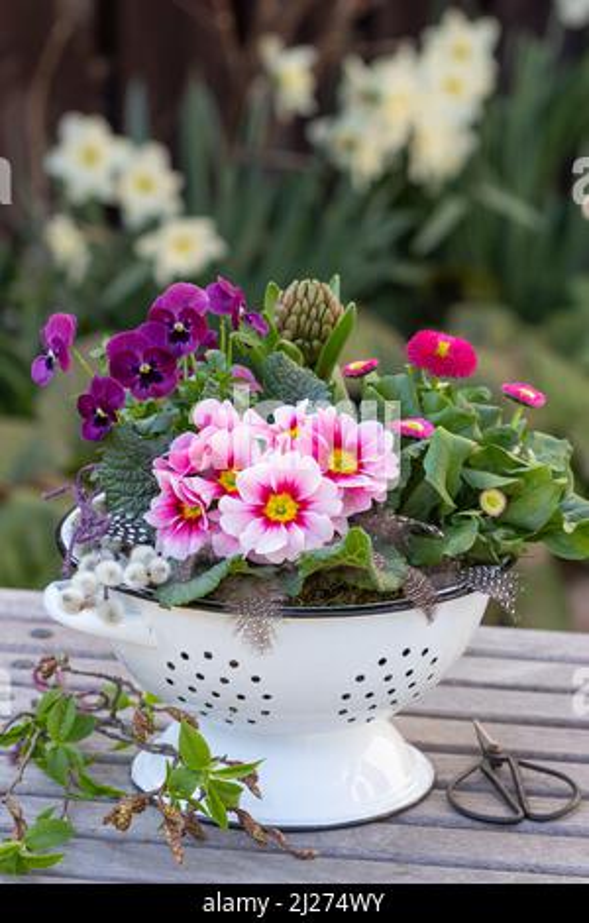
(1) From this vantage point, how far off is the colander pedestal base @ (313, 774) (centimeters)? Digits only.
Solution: 108.5
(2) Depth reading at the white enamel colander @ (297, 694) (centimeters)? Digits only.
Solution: 104.0
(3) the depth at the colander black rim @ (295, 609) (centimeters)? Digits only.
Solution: 101.4
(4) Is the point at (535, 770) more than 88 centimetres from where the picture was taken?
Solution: yes
